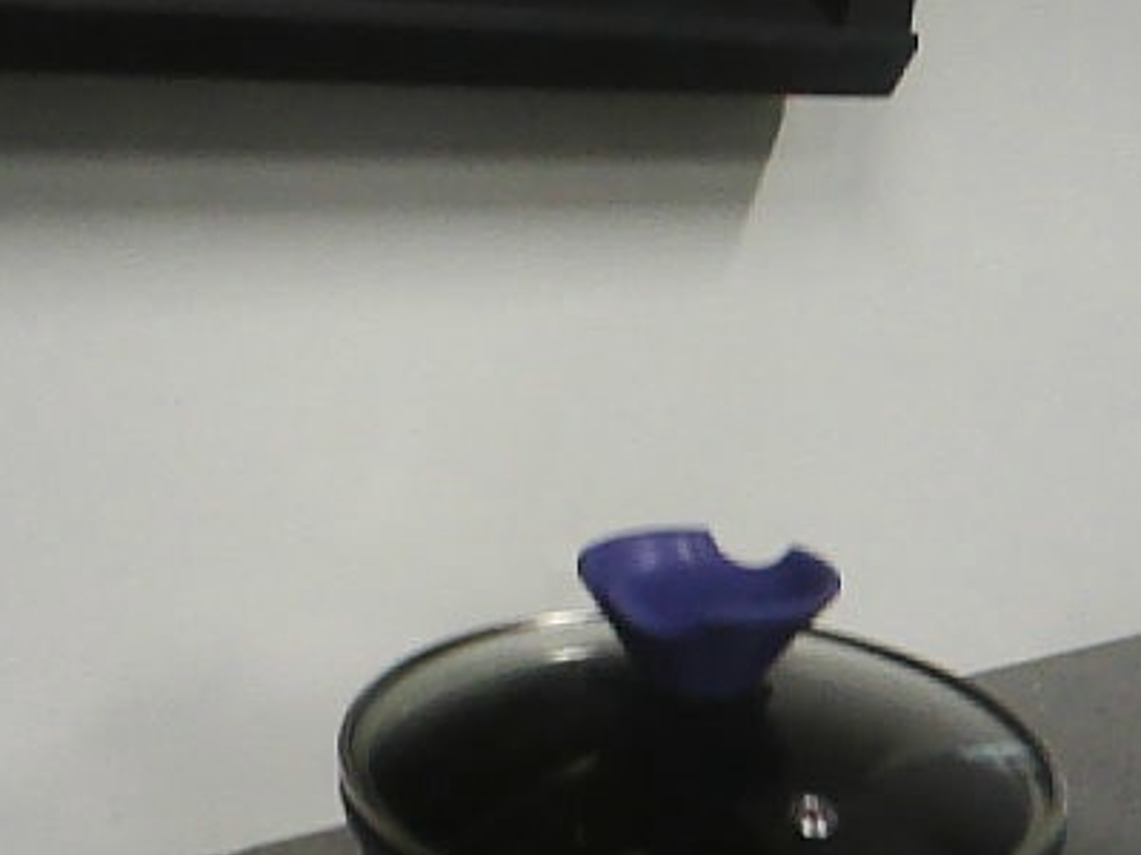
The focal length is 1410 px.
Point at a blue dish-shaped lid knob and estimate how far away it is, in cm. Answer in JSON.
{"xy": [699, 619], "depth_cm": 31.1}
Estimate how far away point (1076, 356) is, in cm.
73.0
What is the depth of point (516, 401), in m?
0.574
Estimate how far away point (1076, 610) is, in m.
0.797
